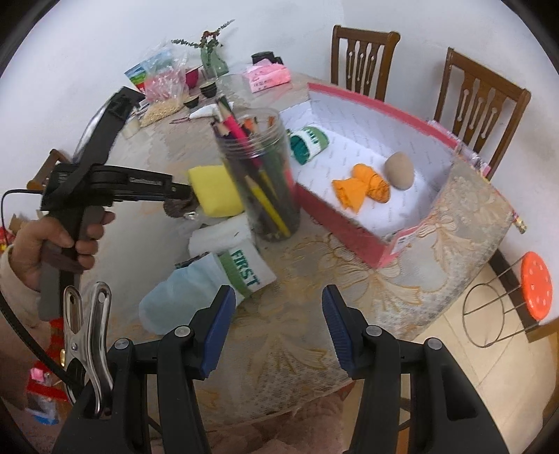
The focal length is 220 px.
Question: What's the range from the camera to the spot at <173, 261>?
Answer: The spot at <173, 261> sits about 26.0 cm away.

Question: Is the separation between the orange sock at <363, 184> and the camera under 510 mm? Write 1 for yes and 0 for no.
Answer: 1

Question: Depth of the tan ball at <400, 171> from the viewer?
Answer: Roughly 23.1 cm from the viewpoint.

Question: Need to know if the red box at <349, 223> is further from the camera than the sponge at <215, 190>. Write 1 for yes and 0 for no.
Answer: 0

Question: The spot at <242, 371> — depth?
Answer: I'd estimate 17.4 cm.

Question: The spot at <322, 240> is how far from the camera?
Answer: It's about 23.9 cm away.

